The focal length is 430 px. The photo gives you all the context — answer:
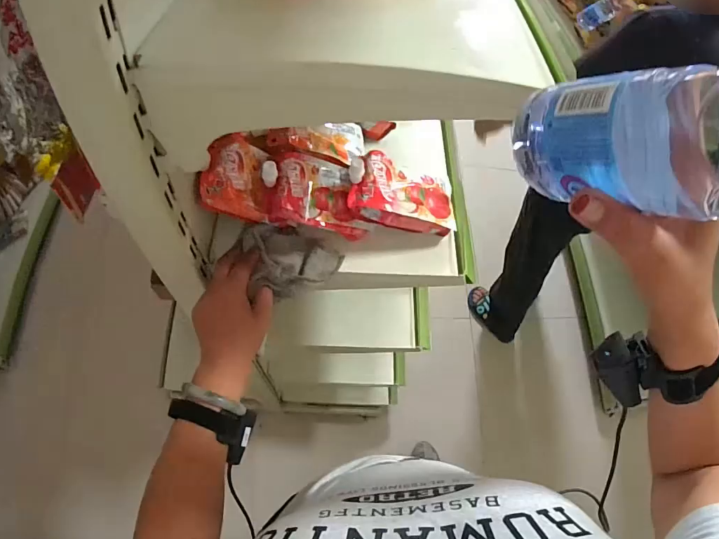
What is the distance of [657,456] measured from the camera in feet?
0.966

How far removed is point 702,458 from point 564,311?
1.504 meters

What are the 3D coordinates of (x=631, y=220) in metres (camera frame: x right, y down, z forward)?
(0.130, -0.023, 0.176)

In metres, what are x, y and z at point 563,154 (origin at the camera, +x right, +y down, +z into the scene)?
(0.098, -0.056, 0.187)

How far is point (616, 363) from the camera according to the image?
0.261m

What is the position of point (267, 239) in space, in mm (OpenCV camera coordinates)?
(-115, -37, 530)

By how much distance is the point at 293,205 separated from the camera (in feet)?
1.615

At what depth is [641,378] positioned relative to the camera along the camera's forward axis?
263 millimetres

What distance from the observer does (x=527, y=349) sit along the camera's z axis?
1536mm

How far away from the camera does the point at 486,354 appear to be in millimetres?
1526

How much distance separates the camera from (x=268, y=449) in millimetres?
1312

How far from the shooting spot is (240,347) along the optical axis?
45.8cm

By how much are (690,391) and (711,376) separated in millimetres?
20

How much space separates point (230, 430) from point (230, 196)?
258 millimetres

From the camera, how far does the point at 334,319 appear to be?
0.864 meters
